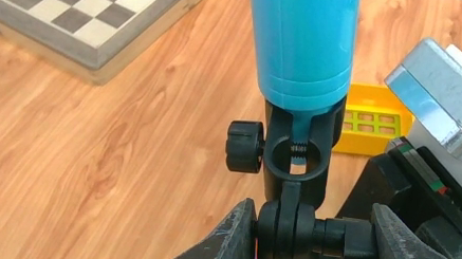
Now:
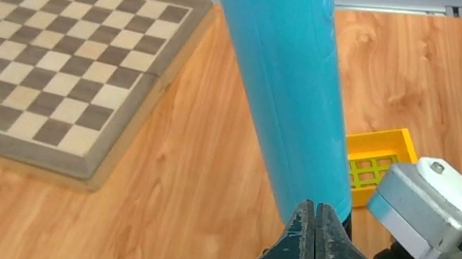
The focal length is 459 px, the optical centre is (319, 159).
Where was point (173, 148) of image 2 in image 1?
[185, 63]
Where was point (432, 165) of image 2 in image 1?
moved
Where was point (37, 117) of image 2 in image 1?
[60, 4]
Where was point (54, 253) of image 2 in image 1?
[48, 131]
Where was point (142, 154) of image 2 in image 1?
[153, 62]
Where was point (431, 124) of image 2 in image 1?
hidden
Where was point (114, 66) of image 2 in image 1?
out of view
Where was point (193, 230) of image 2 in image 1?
[186, 140]
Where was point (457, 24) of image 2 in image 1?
out of view
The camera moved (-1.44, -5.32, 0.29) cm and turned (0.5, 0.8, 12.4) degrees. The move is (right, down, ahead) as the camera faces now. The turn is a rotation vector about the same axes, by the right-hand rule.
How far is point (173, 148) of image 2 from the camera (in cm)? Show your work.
In image 1: (185, 63)
Lens distortion: small
Without the rotation = (185, 63) rotated by (-0.5, -0.8, -12.4) degrees = (161, 98)
Shift in y = 98 - 148 = -50 px
Pixels from centre = 98 - 159 = -61 px
Depth = (focal length · move down - pixels from centre · move ahead) / shift = (459 · (-5.32) - (-61) · 0.29) / (-50) = (-2441.88 - (-17.69)) / (-50) = -2424.19 / (-50) = 48.5 cm
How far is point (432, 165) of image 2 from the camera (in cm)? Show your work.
In image 1: it moved, so can't triangulate
Estimated depth ≈ 19.9 cm
